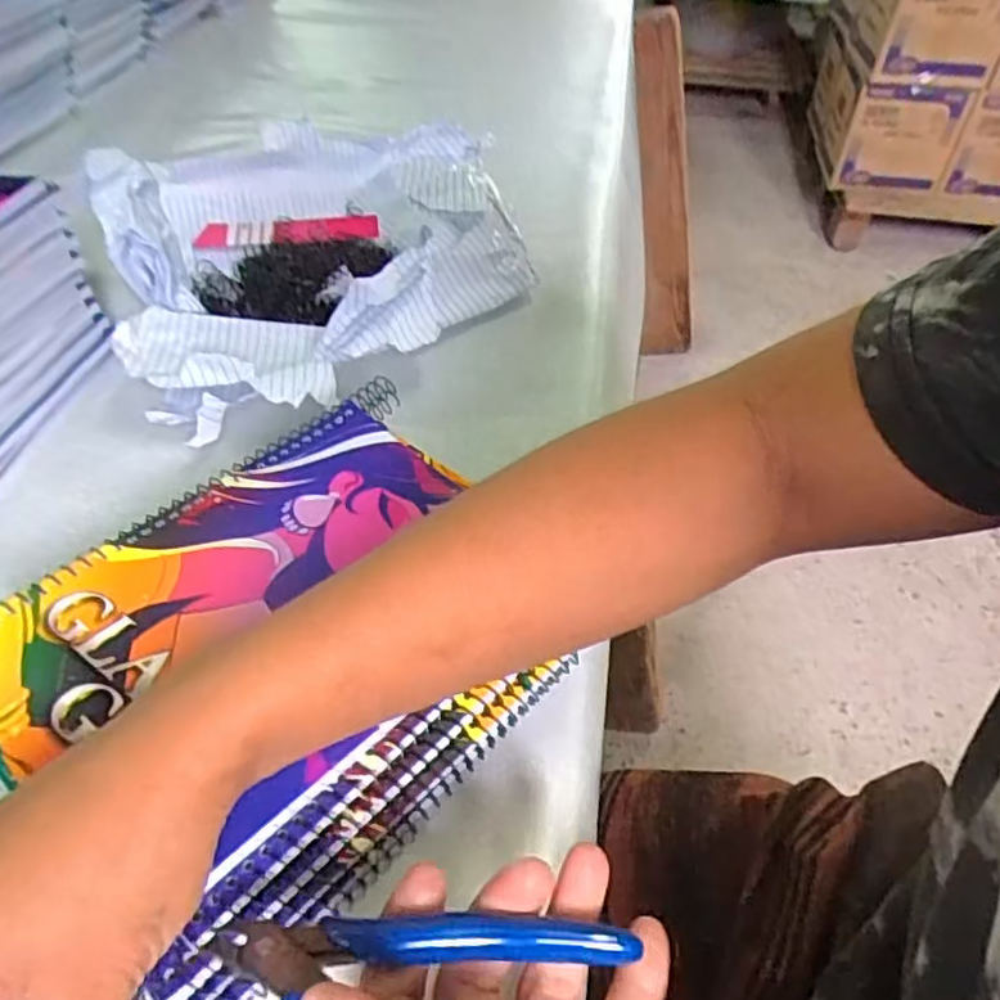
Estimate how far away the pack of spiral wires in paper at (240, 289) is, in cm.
52.4
